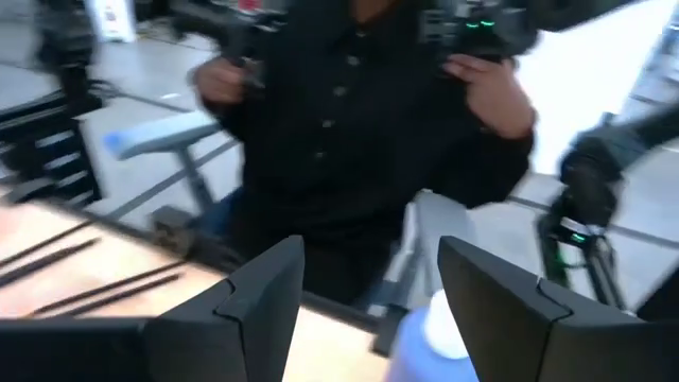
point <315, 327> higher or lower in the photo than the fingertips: lower
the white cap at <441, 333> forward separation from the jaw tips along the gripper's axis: 4.0 centimeters
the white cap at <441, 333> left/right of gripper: right
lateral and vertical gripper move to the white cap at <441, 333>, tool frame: 3.9 centimeters to the right, 6.8 centimeters down
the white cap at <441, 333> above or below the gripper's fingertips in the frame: below
